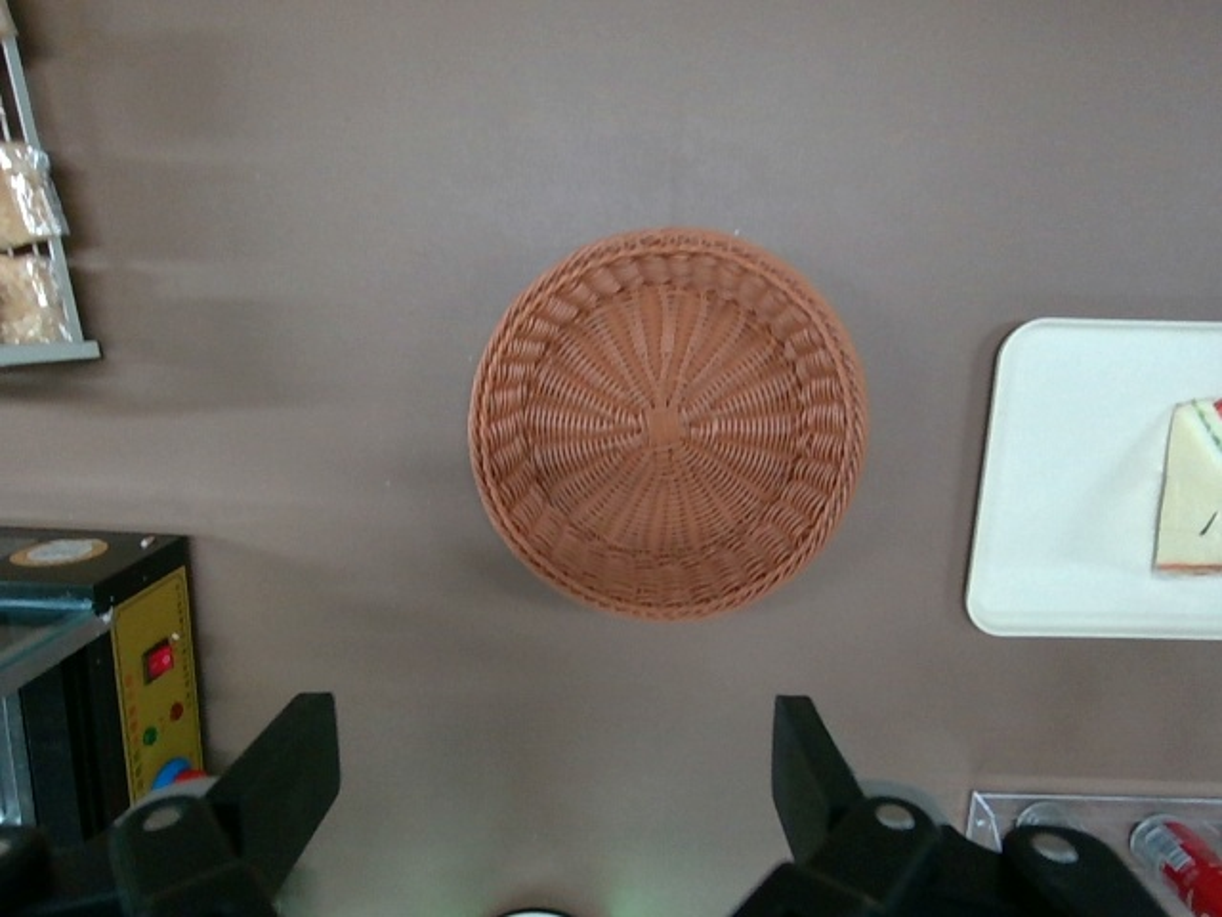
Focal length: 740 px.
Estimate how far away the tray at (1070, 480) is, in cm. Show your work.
Real size ≈ 26.7 cm
Opposite edges: (1093, 635), (1099, 321)
Apparent size = sqrt((1099 - 1093)^2 + (635 - 321)^2) = 314 px
Depth = focal length * real size / apparent size = 740 * 26.7 / 314 = 62.9 cm
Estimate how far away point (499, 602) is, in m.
0.63
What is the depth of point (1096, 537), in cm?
61.9
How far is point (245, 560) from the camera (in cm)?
62.6
